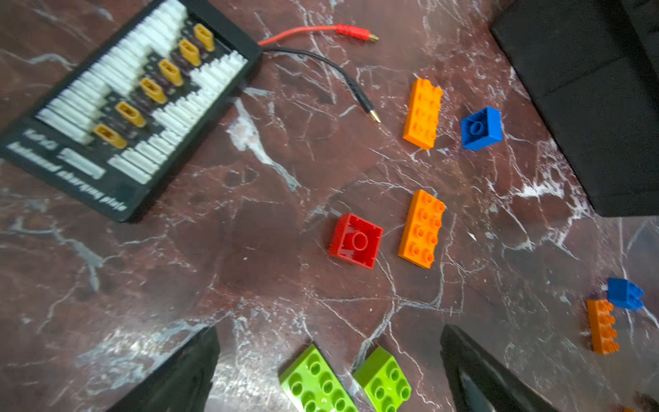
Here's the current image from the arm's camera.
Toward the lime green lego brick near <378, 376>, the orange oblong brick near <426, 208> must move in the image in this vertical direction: down.
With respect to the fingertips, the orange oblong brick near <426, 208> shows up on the right side of the frame.
